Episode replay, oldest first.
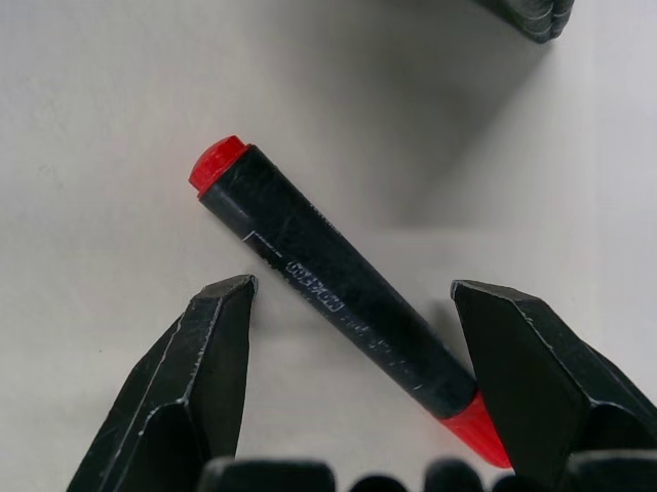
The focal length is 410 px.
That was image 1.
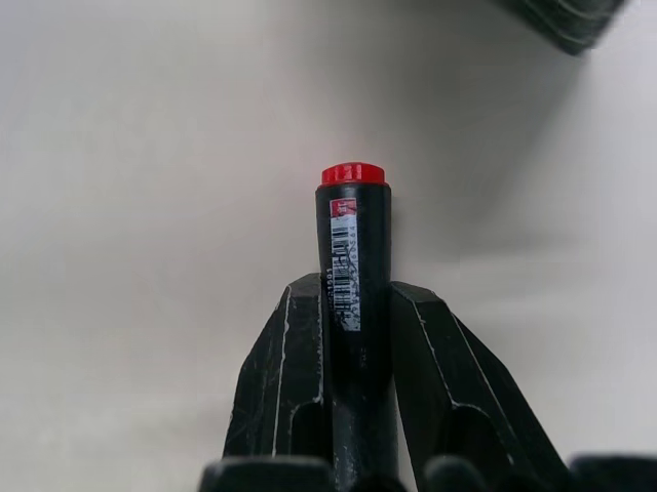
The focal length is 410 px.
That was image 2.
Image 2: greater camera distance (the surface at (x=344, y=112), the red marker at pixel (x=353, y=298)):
surface at (x=344, y=112)
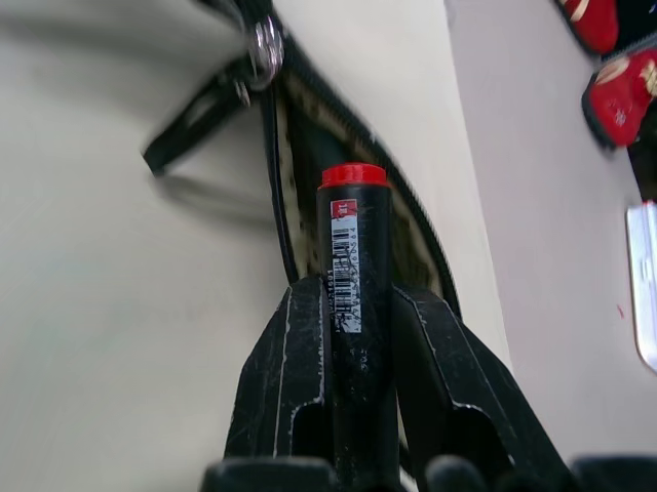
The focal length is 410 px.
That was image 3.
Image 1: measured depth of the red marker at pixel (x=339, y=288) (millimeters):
98
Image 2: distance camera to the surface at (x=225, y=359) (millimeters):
103
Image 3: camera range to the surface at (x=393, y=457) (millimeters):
90
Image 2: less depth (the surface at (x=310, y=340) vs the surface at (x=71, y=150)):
surface at (x=310, y=340)
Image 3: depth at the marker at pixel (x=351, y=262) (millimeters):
91
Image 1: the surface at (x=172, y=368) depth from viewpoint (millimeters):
63
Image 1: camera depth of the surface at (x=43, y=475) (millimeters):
90
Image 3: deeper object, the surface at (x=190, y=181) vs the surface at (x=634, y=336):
surface at (x=634, y=336)
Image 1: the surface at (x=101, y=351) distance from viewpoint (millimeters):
94
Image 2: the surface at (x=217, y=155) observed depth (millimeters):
107
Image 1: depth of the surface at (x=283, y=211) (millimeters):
94
